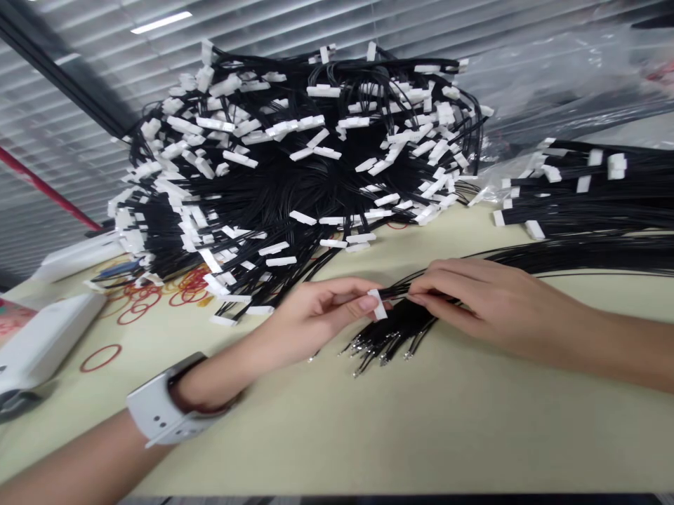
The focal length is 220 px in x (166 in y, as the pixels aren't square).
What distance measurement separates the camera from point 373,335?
7.26 inches

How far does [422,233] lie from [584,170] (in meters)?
0.18

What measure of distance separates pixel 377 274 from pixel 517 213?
19.3cm

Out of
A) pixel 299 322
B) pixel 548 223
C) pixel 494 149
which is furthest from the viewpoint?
pixel 494 149

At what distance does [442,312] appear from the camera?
15.1 centimetres

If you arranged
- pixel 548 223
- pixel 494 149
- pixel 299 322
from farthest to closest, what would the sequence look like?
pixel 494 149 > pixel 548 223 > pixel 299 322

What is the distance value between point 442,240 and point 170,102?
1.070 feet

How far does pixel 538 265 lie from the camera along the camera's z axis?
190mm

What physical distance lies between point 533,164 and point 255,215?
1.150ft

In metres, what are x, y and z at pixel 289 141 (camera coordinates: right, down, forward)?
(-0.054, -0.170, 0.257)

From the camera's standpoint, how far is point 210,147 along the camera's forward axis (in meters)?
0.27

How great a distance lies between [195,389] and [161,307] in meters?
0.21

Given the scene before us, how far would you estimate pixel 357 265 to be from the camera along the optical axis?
0.862 ft

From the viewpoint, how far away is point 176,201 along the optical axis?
9.16 inches

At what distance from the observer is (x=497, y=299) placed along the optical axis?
112mm

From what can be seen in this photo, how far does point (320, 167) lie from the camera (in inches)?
10.96

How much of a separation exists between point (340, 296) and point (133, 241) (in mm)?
344

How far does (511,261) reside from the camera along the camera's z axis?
0.653ft

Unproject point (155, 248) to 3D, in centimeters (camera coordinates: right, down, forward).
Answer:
(-29.0, -0.9, 37.9)

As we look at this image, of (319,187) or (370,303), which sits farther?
(319,187)

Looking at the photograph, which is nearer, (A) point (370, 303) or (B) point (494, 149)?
(A) point (370, 303)

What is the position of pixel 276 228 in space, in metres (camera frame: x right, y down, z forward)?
(-0.068, -0.036, 0.260)
